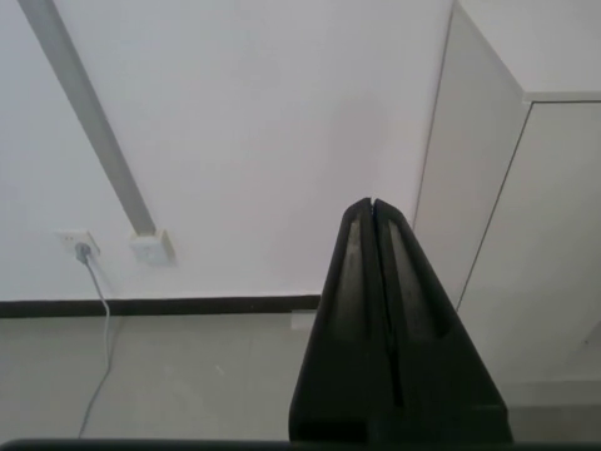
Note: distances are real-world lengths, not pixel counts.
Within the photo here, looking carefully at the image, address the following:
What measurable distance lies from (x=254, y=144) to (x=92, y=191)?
1.229 ft

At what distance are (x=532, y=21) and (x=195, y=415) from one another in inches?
42.02

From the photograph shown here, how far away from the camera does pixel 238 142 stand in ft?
2.66

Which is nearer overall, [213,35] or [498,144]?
[498,144]

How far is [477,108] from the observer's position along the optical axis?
1.727ft

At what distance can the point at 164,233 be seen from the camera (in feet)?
3.24

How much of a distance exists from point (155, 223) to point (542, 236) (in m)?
0.79

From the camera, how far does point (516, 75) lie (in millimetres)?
417

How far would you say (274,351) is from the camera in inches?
44.72

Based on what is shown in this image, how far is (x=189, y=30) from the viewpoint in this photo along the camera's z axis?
672 mm

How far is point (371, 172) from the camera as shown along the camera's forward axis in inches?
33.34

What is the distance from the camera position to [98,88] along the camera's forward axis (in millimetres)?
749

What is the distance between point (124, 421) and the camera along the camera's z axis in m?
1.05

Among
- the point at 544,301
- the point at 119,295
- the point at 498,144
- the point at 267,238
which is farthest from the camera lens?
the point at 119,295

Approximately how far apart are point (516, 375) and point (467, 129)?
0.59m

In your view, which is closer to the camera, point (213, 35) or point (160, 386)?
point (213, 35)

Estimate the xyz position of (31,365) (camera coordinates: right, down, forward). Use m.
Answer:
(-0.716, 0.375, 1.168)

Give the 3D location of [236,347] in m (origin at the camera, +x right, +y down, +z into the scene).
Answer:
(-0.175, 0.336, 1.152)

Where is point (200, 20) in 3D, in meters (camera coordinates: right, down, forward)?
(-0.153, -0.319, 0.660)

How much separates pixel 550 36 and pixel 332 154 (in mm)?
434

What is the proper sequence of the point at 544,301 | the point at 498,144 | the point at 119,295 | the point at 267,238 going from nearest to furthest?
the point at 498,144
the point at 544,301
the point at 267,238
the point at 119,295

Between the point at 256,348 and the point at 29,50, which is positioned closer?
the point at 29,50

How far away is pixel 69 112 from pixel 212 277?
50.9 cm
